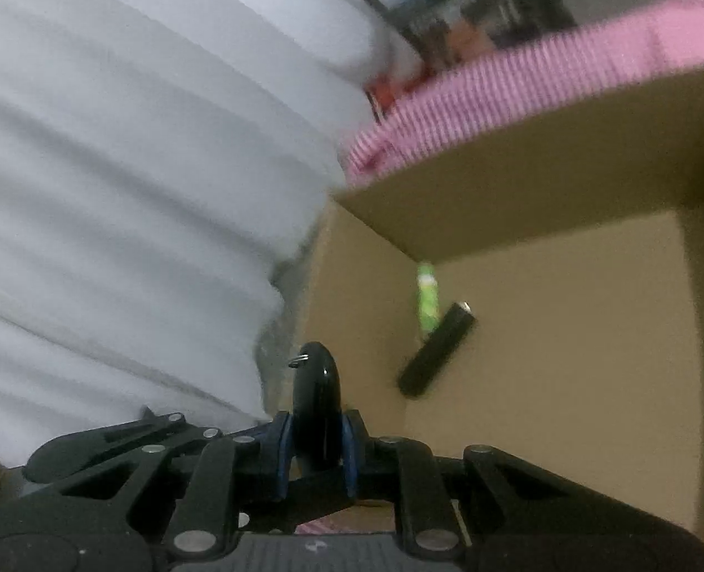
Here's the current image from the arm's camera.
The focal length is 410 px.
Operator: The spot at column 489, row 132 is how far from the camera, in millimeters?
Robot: 206 millimeters
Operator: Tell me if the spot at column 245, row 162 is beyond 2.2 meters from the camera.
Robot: no
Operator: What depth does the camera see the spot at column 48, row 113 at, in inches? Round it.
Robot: 34 inches
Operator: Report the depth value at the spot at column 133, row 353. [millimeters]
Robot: 995 millimeters
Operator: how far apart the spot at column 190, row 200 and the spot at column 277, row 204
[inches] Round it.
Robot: 12 inches
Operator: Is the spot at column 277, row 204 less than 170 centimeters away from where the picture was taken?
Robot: yes
